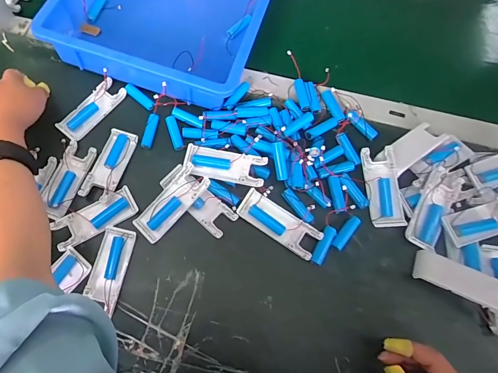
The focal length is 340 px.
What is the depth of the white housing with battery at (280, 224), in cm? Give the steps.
Endpoints: (237, 207), (311, 255)
Real size ≈ 11.2 cm
Size in pixels = sqrt((311 - 237)^2 + (255 - 207)^2) = 88 px
Distance = focal length * real size / size in pixels = 340 * 11.2 / 88 = 43.3 cm
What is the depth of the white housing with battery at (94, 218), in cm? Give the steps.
Endpoints: (57, 246), (136, 204)
Real size ≈ 11.4 cm
Size in pixels = sqrt((136 - 57)^2 + (246 - 204)^2) = 89 px
Distance = focal length * real size / size in pixels = 340 * 11.4 / 89 = 43.6 cm
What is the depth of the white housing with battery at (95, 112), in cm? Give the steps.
Endpoints: (69, 138), (123, 87)
Real size ≈ 10.8 cm
Size in pixels = sqrt((123 - 69)^2 + (138 - 87)^2) = 74 px
Distance = focal length * real size / size in pixels = 340 * 10.8 / 74 = 49.6 cm
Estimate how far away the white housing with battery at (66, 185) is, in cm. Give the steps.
Endpoints: (90, 147), (52, 220)
Real size ≈ 10.9 cm
Size in pixels = sqrt((90 - 52)^2 + (220 - 147)^2) = 82 px
Distance = focal length * real size / size in pixels = 340 * 10.9 / 82 = 45.2 cm
